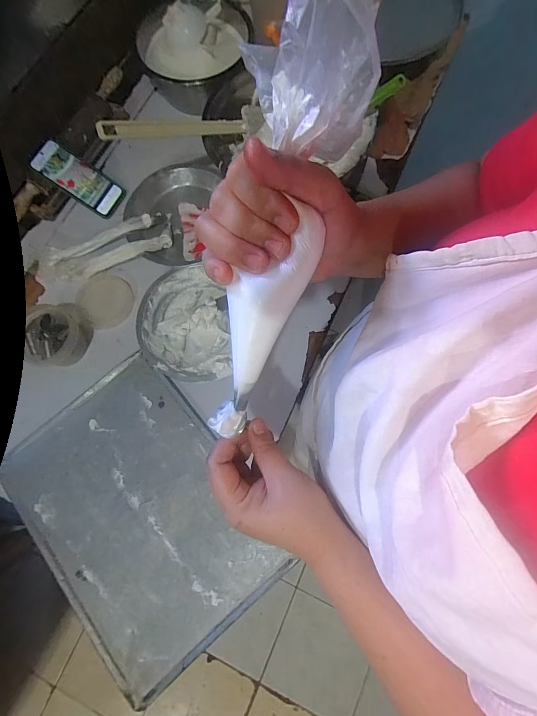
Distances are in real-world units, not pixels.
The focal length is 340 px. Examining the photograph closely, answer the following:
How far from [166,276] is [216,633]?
60.7cm

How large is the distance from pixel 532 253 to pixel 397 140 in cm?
74.8

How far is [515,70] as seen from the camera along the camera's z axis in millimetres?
836

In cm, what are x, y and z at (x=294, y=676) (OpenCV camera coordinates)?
(8.8, 106.4, 115.1)

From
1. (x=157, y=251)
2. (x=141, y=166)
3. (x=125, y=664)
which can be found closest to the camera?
(x=125, y=664)

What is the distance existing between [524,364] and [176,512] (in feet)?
1.86

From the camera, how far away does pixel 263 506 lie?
27.9 centimetres

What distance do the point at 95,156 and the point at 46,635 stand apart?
159.6cm

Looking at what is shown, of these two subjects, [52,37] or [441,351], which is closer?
[441,351]

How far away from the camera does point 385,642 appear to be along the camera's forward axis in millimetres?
257

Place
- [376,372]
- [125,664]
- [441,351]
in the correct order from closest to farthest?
[441,351] → [376,372] → [125,664]

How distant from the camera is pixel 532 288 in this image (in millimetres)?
161

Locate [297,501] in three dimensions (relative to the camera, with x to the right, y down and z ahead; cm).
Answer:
(2.4, 11.7, 28.2)

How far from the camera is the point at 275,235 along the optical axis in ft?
0.71

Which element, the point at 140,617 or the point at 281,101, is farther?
the point at 140,617

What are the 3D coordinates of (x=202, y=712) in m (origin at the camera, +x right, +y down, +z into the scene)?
(-0.222, 1.187, 1.156)

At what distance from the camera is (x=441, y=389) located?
20.1 cm

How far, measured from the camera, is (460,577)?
0.14m

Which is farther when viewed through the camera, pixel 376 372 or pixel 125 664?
pixel 125 664

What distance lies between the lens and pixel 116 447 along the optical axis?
2.028 ft

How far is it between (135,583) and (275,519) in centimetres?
42.9

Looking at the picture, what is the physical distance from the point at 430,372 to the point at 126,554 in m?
0.59

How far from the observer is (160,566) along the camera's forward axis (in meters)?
0.56
